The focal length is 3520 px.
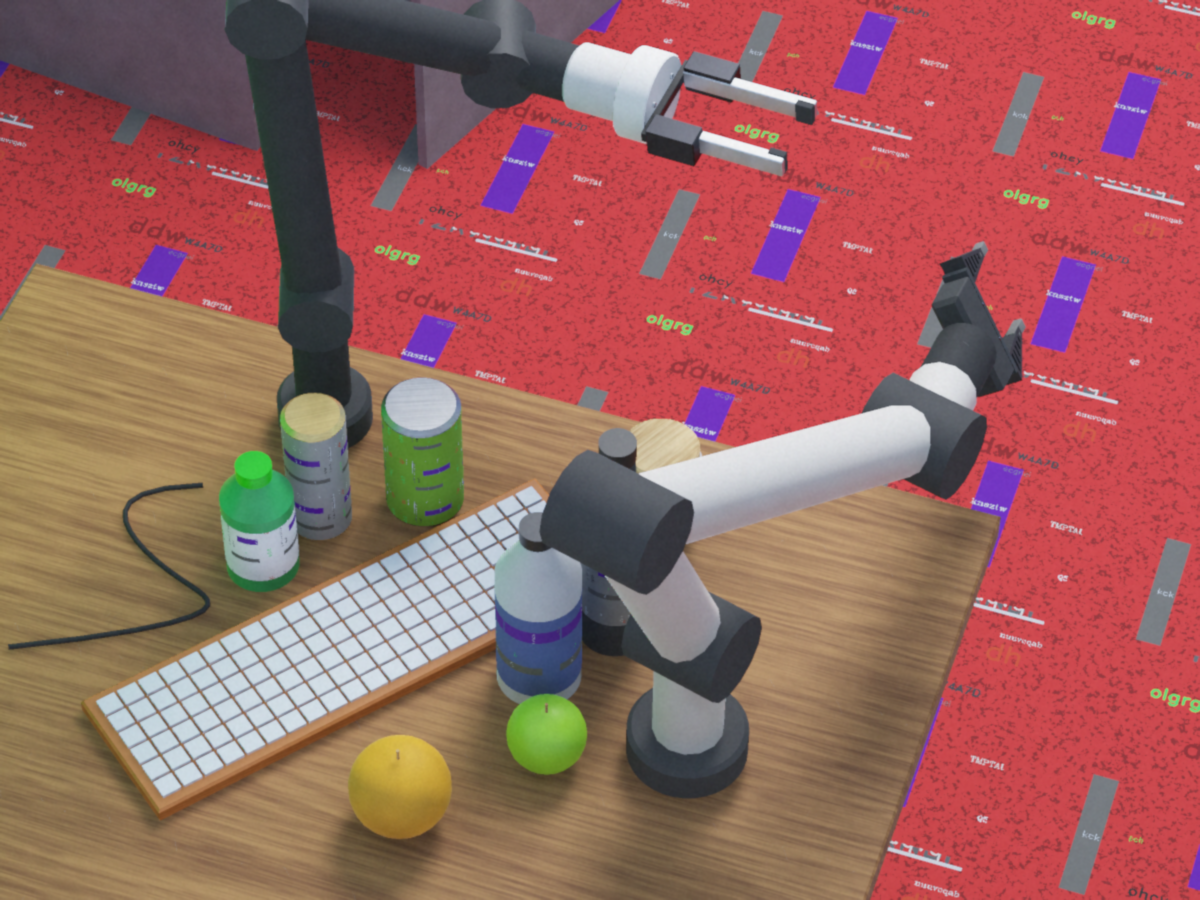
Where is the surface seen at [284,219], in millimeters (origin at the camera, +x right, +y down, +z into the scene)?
(-254, -185, 2830)

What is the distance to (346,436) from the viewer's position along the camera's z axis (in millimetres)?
2891

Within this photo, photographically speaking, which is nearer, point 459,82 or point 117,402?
point 117,402

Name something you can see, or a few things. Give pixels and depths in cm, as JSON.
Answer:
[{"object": "bottle", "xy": [537, 617], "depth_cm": 275.5}]

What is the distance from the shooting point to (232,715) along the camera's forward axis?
2.81 metres

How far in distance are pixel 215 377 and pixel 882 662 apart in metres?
0.65

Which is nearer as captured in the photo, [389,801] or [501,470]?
[389,801]

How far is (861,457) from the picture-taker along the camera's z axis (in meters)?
2.67

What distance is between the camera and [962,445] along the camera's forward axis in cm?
275.5

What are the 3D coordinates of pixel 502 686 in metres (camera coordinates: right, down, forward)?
(-0.079, 0.191, 2.849)

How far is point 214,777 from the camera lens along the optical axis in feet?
9.12

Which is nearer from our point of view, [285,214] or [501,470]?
[285,214]

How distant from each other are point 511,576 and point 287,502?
8.94 inches

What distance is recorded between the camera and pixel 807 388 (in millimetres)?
4193

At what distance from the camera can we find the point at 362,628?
2.87 metres

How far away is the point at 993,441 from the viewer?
4140mm

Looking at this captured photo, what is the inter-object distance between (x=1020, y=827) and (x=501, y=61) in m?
1.28

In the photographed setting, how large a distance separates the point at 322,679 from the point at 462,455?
233 millimetres
